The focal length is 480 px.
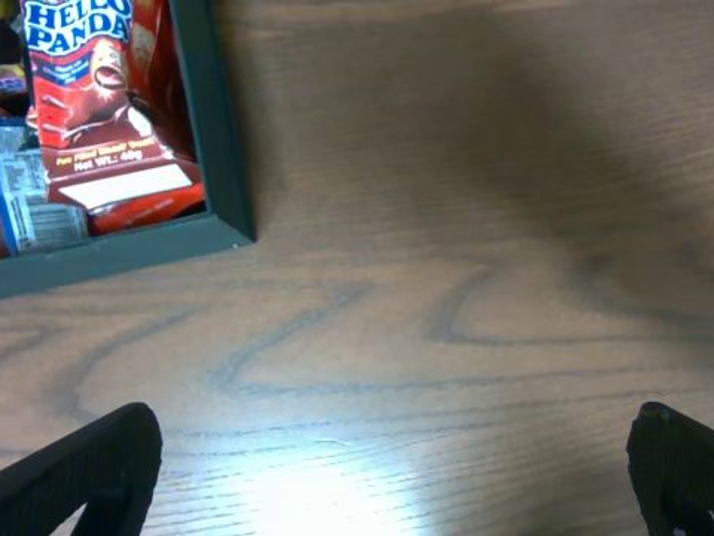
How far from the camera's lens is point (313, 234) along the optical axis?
1.035 feet

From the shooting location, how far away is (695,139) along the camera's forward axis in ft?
1.029

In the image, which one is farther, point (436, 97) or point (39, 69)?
point (436, 97)

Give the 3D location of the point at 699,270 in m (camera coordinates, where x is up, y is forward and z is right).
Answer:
(-0.001, 0.302, 0.228)

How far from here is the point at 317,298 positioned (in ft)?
1.018

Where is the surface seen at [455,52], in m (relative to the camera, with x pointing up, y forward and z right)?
(0.149, 0.328, 0.069)

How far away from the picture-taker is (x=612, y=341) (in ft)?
0.979

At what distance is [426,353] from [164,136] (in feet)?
0.626

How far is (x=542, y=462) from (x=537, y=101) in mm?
237

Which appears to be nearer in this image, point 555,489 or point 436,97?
point 555,489

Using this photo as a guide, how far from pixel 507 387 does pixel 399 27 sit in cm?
25.4

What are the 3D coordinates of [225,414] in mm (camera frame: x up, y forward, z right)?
(-90, 303, -80)

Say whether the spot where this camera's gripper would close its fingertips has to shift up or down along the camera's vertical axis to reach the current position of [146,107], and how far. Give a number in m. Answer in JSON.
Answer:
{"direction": "up", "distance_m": 0.110}

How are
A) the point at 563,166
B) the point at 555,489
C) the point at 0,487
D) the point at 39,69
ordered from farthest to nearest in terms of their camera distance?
1. the point at 563,166
2. the point at 555,489
3. the point at 39,69
4. the point at 0,487

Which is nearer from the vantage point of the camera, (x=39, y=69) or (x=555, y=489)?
(x=39, y=69)

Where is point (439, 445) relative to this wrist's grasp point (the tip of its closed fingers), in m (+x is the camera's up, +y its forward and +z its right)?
(-0.075, 0.200, 0.044)

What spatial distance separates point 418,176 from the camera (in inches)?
12.52

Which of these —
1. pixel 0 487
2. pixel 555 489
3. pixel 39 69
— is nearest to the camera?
pixel 0 487

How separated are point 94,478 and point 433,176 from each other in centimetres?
27.2

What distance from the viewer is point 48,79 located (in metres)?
0.234

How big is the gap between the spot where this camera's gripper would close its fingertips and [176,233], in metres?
0.195

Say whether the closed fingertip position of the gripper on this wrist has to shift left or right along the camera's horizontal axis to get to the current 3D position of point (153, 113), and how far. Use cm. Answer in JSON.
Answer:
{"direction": "left", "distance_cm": 10.4}

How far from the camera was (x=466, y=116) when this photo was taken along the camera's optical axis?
12.68 inches

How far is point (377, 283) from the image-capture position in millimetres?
310

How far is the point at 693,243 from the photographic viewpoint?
30.4 cm

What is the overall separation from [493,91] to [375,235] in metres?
0.129

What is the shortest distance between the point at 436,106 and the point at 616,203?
0.137 meters
